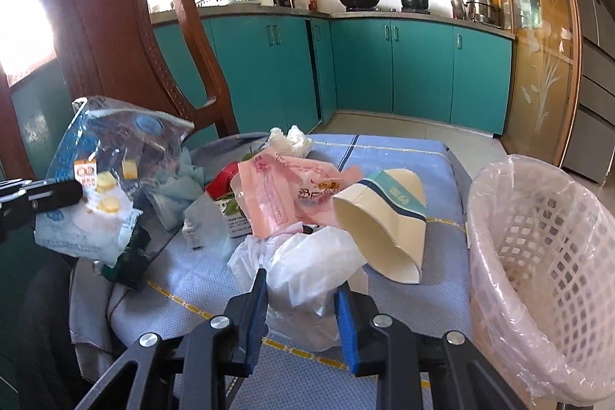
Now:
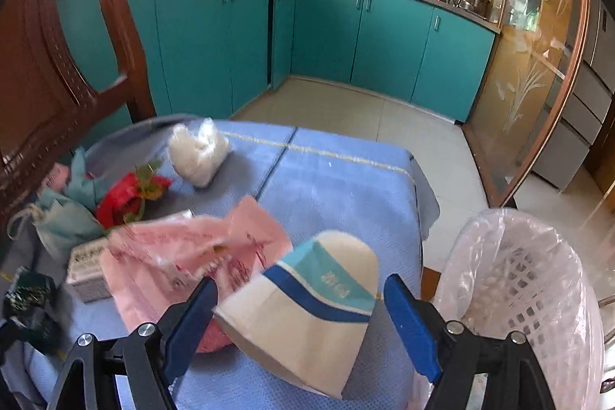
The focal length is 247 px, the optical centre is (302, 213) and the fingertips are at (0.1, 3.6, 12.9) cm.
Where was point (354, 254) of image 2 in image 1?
[407, 177]
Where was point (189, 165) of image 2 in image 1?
[286, 152]
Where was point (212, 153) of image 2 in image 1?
[301, 145]
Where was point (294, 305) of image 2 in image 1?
[379, 197]
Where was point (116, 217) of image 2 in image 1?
[229, 186]
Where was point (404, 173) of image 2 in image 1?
[441, 155]
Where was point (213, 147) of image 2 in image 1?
[302, 142]
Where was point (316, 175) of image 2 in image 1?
[378, 161]
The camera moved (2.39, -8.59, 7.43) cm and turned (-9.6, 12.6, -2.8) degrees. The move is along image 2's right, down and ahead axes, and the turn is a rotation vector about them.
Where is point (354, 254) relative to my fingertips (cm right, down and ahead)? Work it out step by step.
Match in image 1: (407, 177)
Lens distortion: small
With the camera's turn undone = (407, 177) rotated by (9.6, -12.6, 2.8) degrees = (352, 141)
Disparity in y = 141 - 254 = -113 px
Pixels from centre = 141 - 213 = -72 px
Depth = (focal length × move down - pixels from centre × move ahead) / disparity = (247 × (-8.59) - (-72) × 7.43) / (-113) = (-2121.73 - (-534.96)) / (-113) = -1586.77 / (-113) = 14.0 cm
Right of the camera = (x - centre x) × depth / focal length = (354 - 302) × 14.0 / 247 = 2.9 cm
Down from the camera = (y - centre y) × depth / focal length = (254 - 213) × 14.0 / 247 = 2.3 cm
Offset = (right, down, depth) - fingertips = (2.9, 2.3, 14.0) - (0.1, 3.6, 12.9) = (2.8, -1.3, 1.1) cm
Between the fingers? maybe
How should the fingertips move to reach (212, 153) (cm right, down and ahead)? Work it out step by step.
Match in image 1: (301, 145)
Lens distortion: small
With the camera's turn undone = (301, 145) rotated by (9.6, -12.6, 2.8) degrees = (249, 94)
Disparity in y = 94 - 153 = -59 px
Pixels from centre = 94 - 213 = -119 px
Depth = (focal length × move down - pixels from centre × move ahead) / disparity = (247 × (-8.59) - (-119) × 7.43) / (-59) = (-2121.73 - (-884.17)) / (-59) = -1237.56 / (-59) = 21.0 cm
Right of the camera ≈ -8.3 cm
Down from the camera ≈ -5.5 cm
Offset = (right, down, depth) - fingertips = (-8.3, -5.5, 21.0) - (0.1, 3.6, 12.9) = (-8.4, -9.1, 8.1) cm
Between the fingers? no
